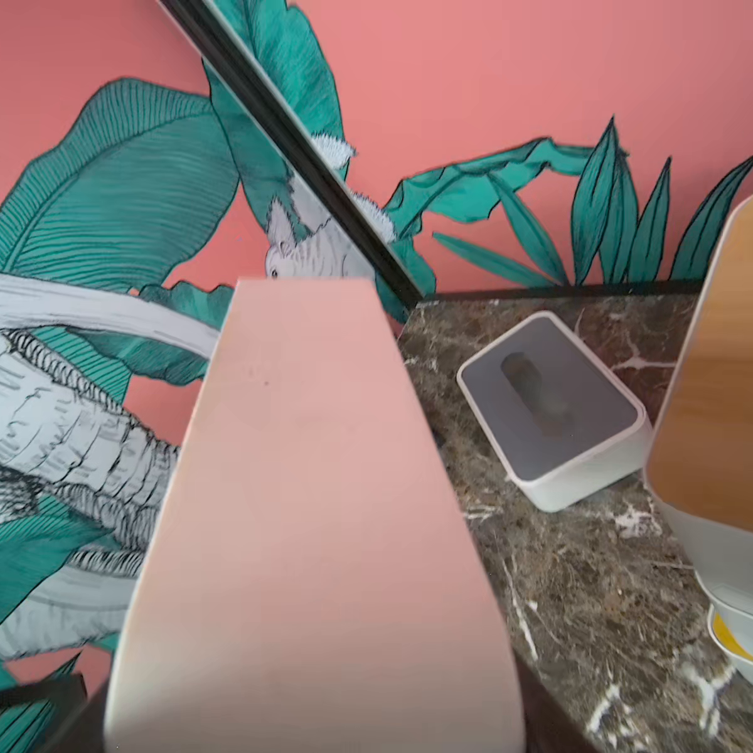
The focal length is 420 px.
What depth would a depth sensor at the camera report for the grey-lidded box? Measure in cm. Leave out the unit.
40.3

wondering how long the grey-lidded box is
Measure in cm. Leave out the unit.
18.6

